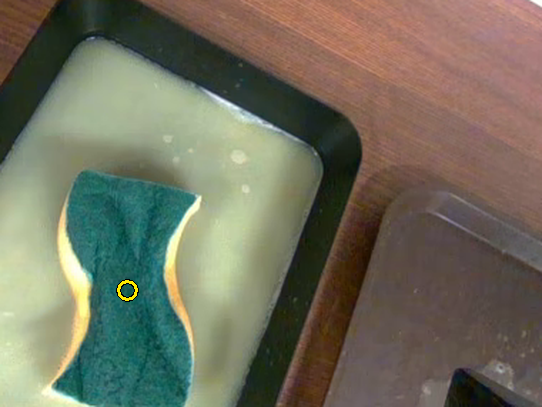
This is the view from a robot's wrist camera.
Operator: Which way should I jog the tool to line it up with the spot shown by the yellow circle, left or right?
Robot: left
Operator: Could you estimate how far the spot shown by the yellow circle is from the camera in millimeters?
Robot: 225
